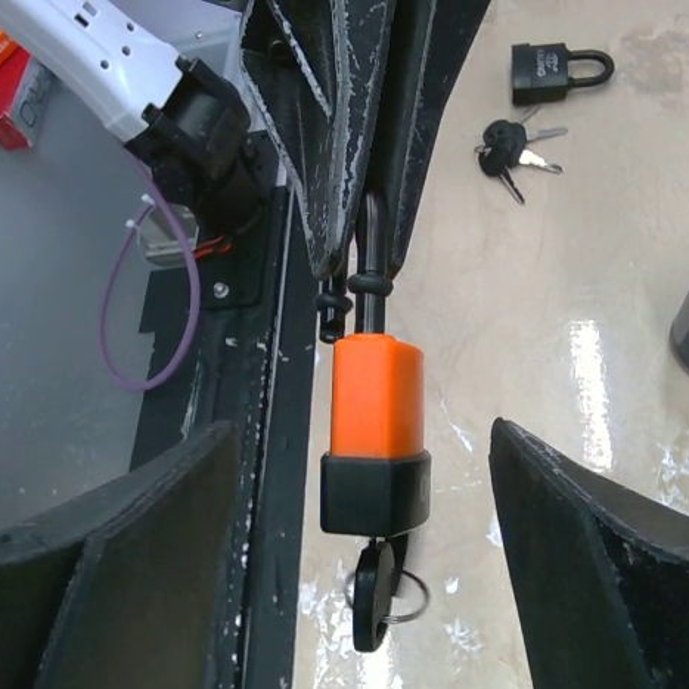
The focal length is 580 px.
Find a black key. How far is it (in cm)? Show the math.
Pixel: (376, 601)
Edges: (367, 650), (378, 542)
Apparent size = √((378 - 367)² + (650 - 542)²) = 109 px
Actual size ≈ 2.3 cm
Depth = focal length · actual size / apparent size = 580 · 2.3 / 109 = 12.2 cm
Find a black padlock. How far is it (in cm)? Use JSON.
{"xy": [561, 70], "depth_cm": 50.0}
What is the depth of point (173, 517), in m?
0.099
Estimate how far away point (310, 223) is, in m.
0.143
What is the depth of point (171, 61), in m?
0.407
